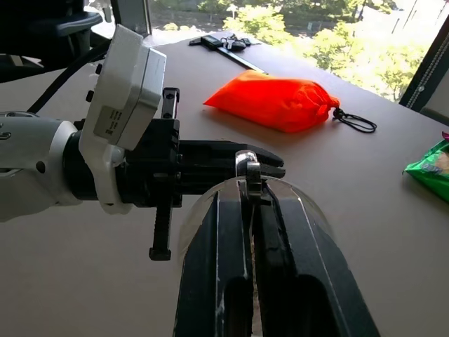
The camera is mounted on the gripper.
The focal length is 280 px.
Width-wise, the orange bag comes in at 7.7cm.
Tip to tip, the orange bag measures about 18.8cm.
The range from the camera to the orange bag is 42.6cm.
